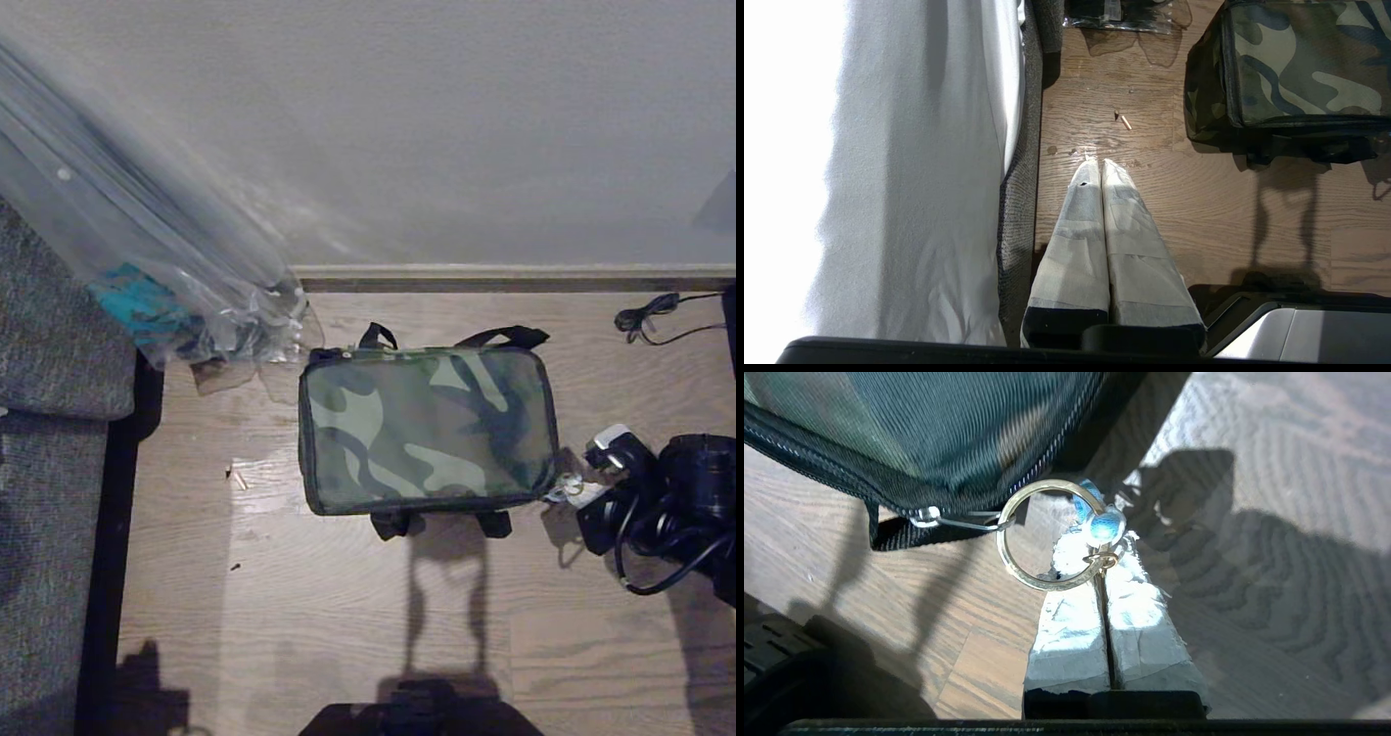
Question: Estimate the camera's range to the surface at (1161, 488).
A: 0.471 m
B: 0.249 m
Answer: B

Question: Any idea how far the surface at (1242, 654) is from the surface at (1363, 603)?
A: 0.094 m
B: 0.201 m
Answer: A

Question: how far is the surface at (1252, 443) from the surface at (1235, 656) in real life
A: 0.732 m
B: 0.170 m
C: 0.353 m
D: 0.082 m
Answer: B

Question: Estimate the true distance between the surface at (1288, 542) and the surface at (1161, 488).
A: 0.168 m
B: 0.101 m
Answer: B

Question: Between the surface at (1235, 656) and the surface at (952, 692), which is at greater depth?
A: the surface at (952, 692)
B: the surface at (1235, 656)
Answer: A

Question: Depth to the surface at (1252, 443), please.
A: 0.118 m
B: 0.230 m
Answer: B

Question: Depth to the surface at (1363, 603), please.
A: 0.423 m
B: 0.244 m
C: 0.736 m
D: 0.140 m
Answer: B

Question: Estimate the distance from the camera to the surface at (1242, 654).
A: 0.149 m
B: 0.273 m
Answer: B

